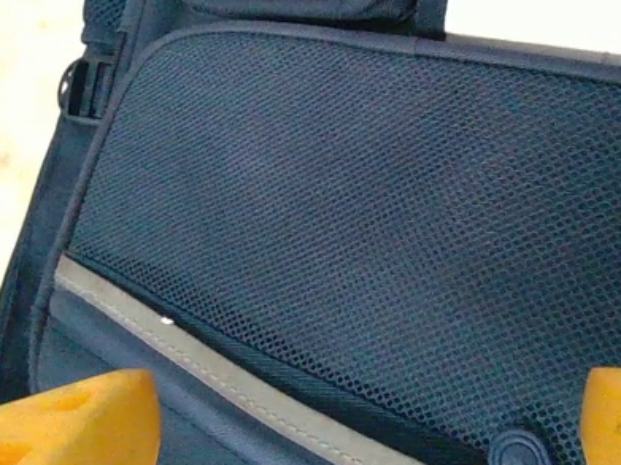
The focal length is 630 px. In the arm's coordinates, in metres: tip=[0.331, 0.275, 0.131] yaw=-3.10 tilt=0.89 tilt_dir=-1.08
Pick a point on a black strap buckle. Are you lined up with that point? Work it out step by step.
Black strap buckle: pixel (86, 83)
Where the gripper would land, going straight down: (495, 392)
Error right in the picture ≈ -0.184 m
Error up in the picture ≈ 0.129 m
Picture right, in the arm's axes = (cos(yaw), sin(yaw)) = (cos(-3.10), sin(-3.10)) = (-0.999, -0.042)
Picture up, in the arm's axes = (-sin(yaw), cos(yaw)) = (0.042, -0.999)
Move = error right · picture right + error up · picture up = -0.184 · (-0.999, -0.042) + 0.129 · (0.042, -0.999) = (0.189, -0.121) m
Goal = tip + move = (0.331, 0.275) + (0.189, -0.121) = (0.520, 0.154) m
Distance to move = √(0.189² + (-0.121)²) = 0.224 m
Lined up (within 0.02 m)? 0.224 ≥ 0.02, so no
